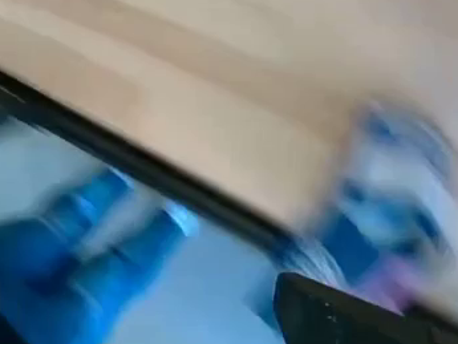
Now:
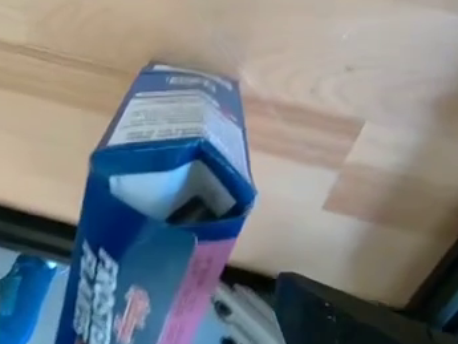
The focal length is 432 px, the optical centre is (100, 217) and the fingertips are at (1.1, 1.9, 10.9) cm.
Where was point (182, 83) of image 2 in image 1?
[400, 132]
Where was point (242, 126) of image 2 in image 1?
[452, 188]
